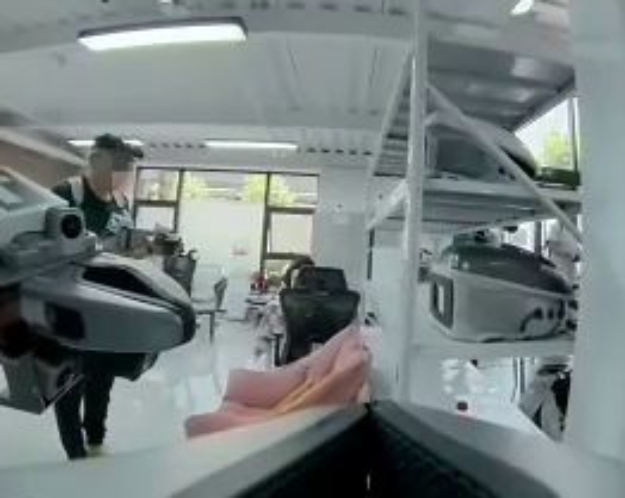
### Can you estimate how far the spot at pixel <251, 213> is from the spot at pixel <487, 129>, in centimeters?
Approx. 511cm.

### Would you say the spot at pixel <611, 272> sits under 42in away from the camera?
Yep.

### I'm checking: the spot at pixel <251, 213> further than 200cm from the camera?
Yep.

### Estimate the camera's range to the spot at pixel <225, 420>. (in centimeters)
Approx. 138cm.

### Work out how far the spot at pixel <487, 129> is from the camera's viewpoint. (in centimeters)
Approx. 98cm.

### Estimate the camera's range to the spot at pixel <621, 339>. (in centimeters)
Approx. 60cm.

